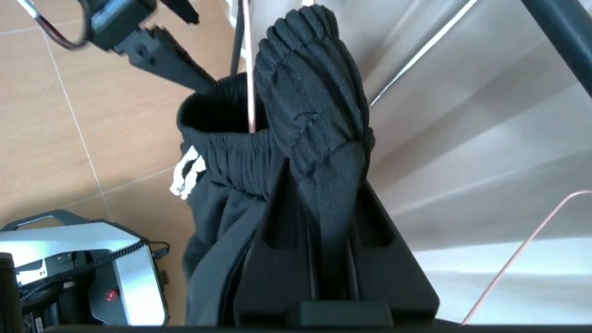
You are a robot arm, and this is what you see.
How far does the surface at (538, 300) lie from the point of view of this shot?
roughly 583 millimetres
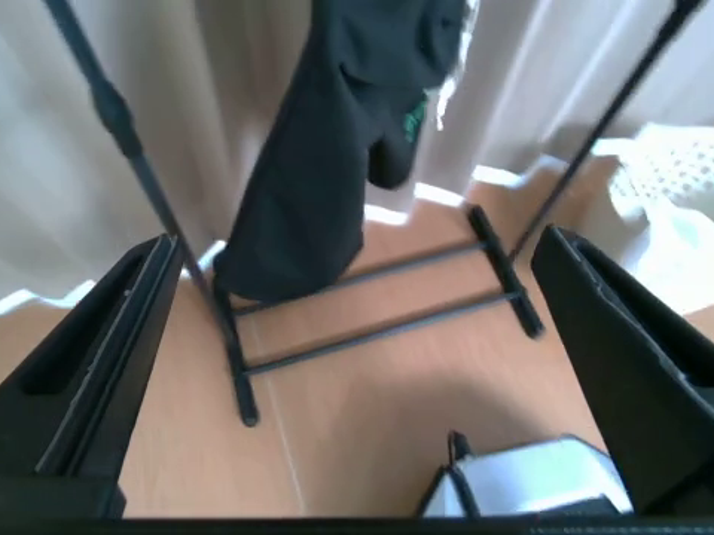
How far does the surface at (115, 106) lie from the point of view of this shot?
roughly 484 millimetres
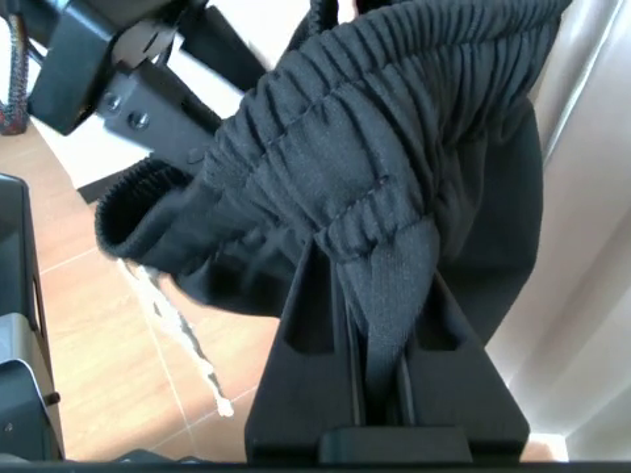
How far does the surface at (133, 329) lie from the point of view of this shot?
roughly 1388 millimetres
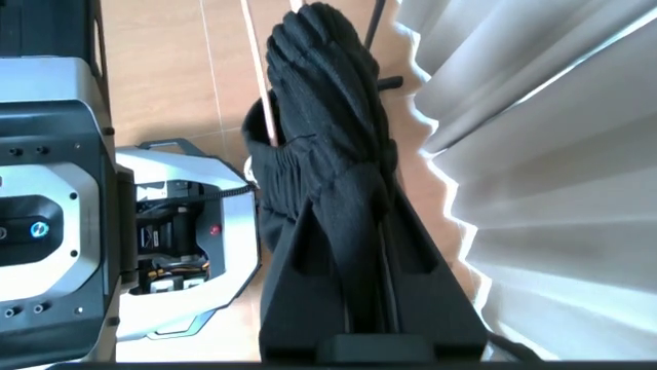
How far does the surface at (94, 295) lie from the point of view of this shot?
roughly 358 millimetres
